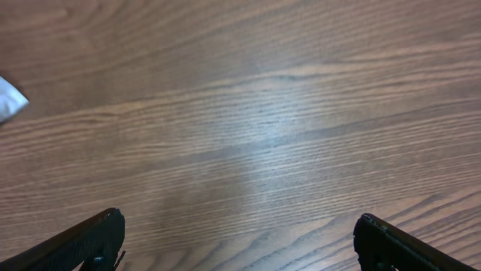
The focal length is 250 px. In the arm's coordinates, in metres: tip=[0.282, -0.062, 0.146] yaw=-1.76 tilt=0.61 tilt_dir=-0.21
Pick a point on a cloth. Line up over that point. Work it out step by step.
Cloth: at (13, 102)
Where the gripper would land: (238, 192)
Offset right in the image ~ -0.232 m
Offset up in the image ~ 0.089 m
Image right, in the arm's axes = (cos(yaw), sin(yaw)) = (cos(-1.76), sin(-1.76)) = (-0.188, -0.982)
Image up, in the arm's axes = (-sin(yaw), cos(yaw)) = (0.982, -0.188)
Move = offset right * image right + offset up * image up = -0.232 * (-0.188, -0.982) + 0.089 * (0.982, -0.188) = (0.131, 0.211) m
New position = tip + move = (0.282, -0.062) + (0.131, 0.211) = (0.413, 0.149) m
Length of the move = sqrt(0.131**2 + 0.211**2) = 0.248 m
Lined up already (within 0.02 m)? 0.248 >= 0.02, so no
